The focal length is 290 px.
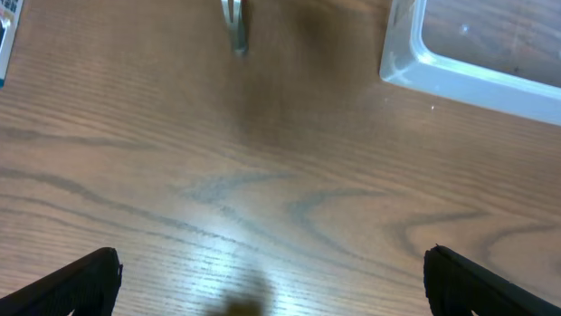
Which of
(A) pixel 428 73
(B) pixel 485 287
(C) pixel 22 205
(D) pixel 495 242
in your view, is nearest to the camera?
(B) pixel 485 287

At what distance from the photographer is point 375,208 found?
1.023ft

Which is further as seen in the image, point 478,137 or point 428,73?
point 478,137

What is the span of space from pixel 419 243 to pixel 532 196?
0.14 meters

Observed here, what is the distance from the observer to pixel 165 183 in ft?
0.98

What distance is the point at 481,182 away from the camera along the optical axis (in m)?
0.32

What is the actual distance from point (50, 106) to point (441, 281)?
1.176ft

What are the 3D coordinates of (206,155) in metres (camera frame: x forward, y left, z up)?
(0.302, 0.076, 0.003)

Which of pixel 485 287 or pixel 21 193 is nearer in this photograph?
pixel 485 287

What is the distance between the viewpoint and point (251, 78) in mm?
307

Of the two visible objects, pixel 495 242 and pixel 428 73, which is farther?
pixel 495 242

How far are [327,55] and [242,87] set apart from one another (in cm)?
9.6

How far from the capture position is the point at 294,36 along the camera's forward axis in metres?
0.31

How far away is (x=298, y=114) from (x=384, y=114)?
0.09m

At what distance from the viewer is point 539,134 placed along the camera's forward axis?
326mm

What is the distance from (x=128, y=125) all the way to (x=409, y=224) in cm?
31.1

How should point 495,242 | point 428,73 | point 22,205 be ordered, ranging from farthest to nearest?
point 495,242 → point 22,205 → point 428,73

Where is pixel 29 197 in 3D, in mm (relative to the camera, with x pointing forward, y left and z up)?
(289, 251, -40)

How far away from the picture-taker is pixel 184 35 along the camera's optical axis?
303 mm

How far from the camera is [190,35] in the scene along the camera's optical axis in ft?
0.99

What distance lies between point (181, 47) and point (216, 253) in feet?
0.71

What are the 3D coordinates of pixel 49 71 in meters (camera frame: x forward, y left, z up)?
(0.293, 0.234, 0.087)

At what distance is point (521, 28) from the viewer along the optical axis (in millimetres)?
325
